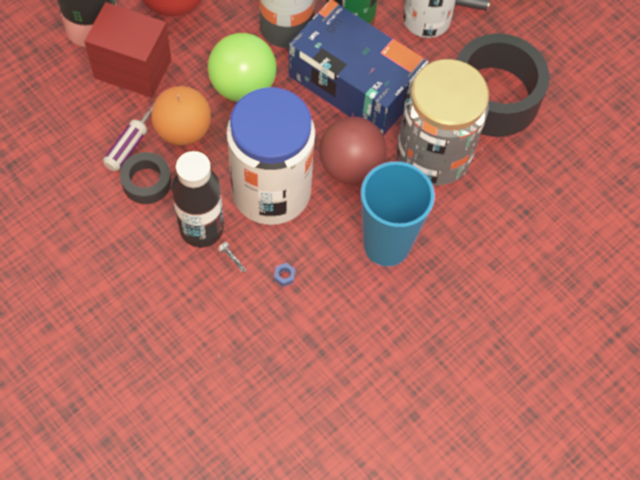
the point at x=500, y=67 z distance from camera = 121.4 cm.
the jar at x=443, y=120 observed depth = 104.1 cm.
camera-to-box at x=353, y=66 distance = 113.7 cm.
distance from camera to the point at x=288, y=185 = 105.1 cm.
distance camera to the ball at x=352, y=149 = 109.2 cm.
the point at x=93, y=106 camera distance = 117.7 cm.
